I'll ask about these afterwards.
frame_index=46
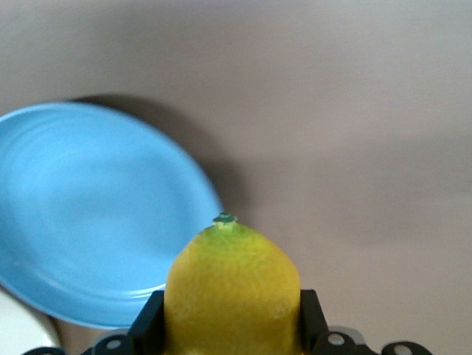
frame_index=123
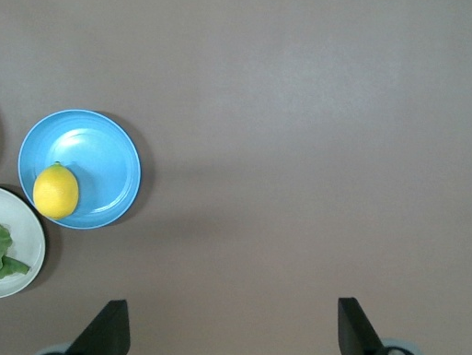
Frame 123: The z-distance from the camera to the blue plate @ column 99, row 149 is 61.6 cm.
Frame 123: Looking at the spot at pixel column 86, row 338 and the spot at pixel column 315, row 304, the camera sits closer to the spot at pixel column 86, row 338.
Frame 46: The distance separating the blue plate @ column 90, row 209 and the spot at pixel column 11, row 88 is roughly 10.5 cm.
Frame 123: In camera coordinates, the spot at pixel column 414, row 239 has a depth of 62.4 cm.
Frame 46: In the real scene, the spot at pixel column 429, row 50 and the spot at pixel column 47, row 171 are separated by 28.8 cm, point to point.
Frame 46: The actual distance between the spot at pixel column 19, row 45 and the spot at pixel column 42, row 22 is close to 2.4 cm.
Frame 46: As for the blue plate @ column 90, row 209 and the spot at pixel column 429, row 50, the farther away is the blue plate @ column 90, row 209.
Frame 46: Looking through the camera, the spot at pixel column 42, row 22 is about 24.3 cm away.
